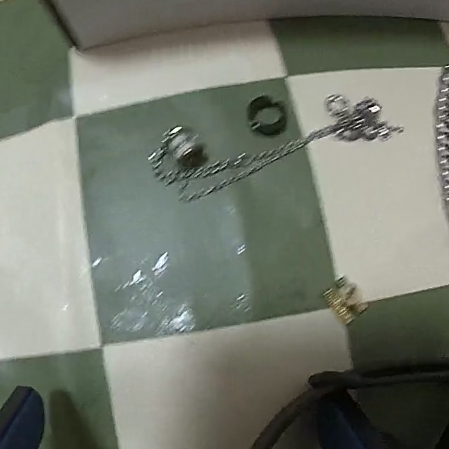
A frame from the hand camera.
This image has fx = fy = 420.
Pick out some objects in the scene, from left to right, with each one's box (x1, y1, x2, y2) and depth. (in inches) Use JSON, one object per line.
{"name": "silver chain necklace", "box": [149, 95, 403, 202], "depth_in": 5.0}
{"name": "black ring", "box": [247, 95, 287, 137], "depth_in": 5.2}
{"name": "gold hair clip", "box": [323, 276, 368, 326], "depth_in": 4.8}

